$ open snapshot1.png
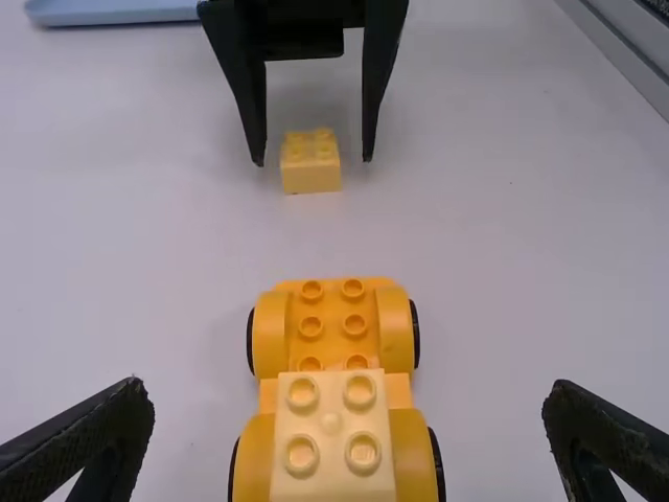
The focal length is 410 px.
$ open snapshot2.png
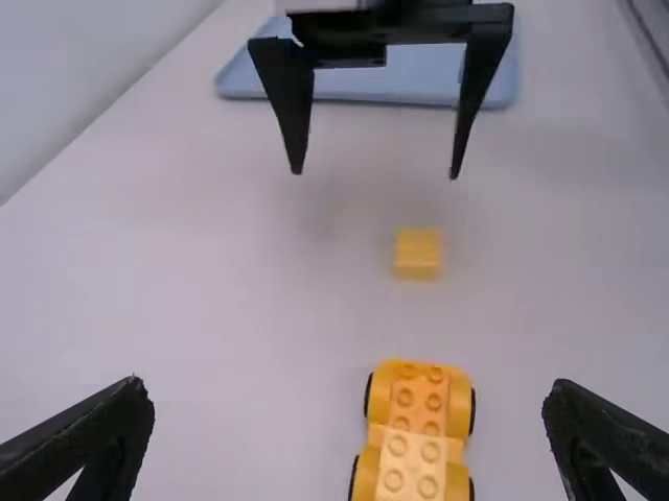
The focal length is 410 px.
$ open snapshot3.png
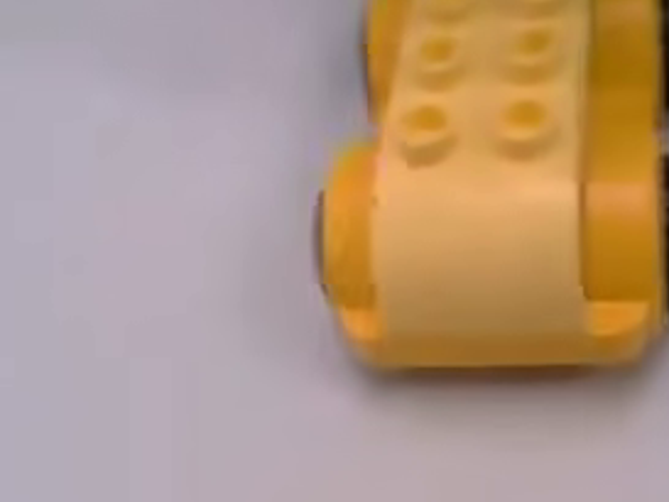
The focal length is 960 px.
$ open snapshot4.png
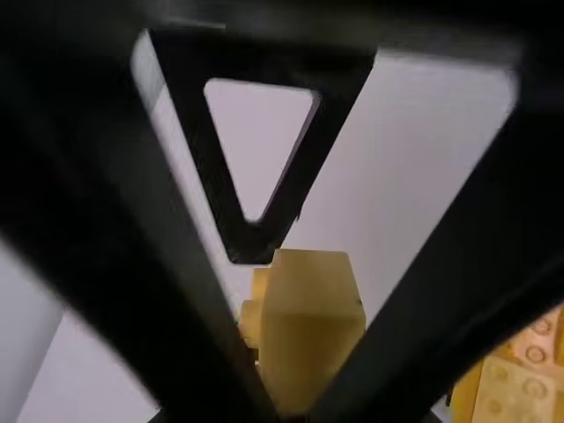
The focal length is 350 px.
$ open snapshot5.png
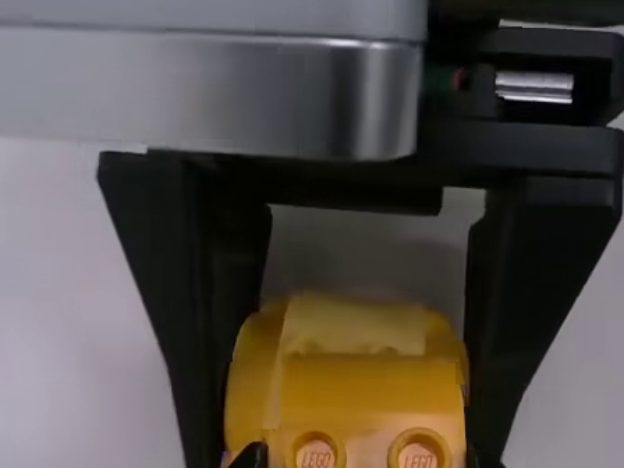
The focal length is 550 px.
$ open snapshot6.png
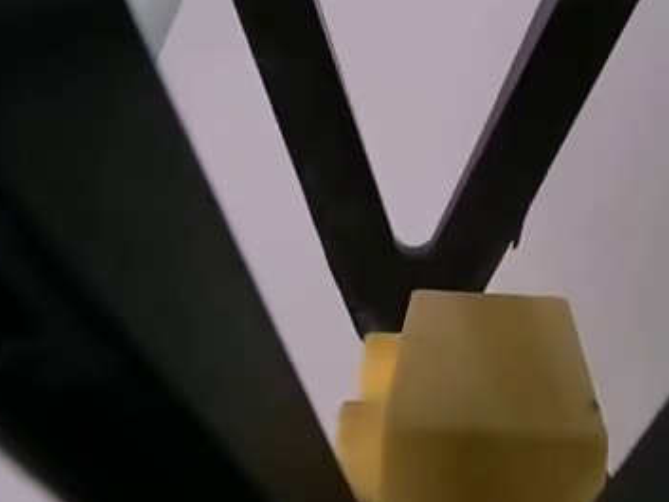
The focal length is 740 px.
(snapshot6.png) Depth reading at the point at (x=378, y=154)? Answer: The z-distance from the camera to the point at (x=378, y=154) is 13.8 inches.
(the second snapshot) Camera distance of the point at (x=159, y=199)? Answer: The camera is separated from the point at (x=159, y=199) by 15.9 inches.
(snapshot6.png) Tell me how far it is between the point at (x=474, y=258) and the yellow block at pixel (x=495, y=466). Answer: Measured point to point, the point at (x=474, y=258) and the yellow block at pixel (x=495, y=466) are 1.9 inches apart.
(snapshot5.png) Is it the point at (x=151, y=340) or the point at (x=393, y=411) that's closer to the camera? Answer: Checking the point at (x=151, y=340) against the point at (x=393, y=411), the one with less depth is the point at (x=393, y=411).
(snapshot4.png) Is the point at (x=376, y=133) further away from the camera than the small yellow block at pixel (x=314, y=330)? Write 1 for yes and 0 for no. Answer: 1
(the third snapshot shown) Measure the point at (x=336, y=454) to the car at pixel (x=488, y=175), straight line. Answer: The straight-line distance between the point at (x=336, y=454) and the car at pixel (x=488, y=175) is 2.3 inches.
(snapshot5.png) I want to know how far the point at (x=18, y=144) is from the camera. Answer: From where the picture was taken, the point at (x=18, y=144) is about 8.1 inches away.
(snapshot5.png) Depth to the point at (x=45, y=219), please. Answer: The point at (x=45, y=219) appears at a camera distance of 7.4 inches.
